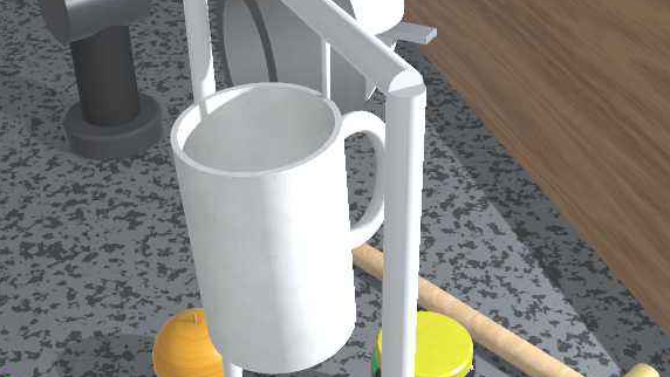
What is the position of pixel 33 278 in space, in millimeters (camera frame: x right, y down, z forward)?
(-311, 92, 965)

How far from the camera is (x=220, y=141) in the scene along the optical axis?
432 millimetres

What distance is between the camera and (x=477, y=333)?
86.3cm

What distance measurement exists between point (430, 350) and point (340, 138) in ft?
1.216

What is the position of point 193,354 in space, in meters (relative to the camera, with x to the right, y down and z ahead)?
(-0.117, 0.137, 0.780)

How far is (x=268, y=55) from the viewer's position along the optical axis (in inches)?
18.40

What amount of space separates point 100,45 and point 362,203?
357 millimetres

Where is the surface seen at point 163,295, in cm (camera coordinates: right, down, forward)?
(-17.2, 10.7, 94.0)

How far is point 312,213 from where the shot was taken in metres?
0.388

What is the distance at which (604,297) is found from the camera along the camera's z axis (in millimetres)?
928

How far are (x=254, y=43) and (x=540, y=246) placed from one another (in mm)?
542

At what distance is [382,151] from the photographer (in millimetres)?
446

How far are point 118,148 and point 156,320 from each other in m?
0.301

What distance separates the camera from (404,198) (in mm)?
358

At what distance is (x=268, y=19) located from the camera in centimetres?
46.2

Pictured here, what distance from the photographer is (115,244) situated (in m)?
1.010
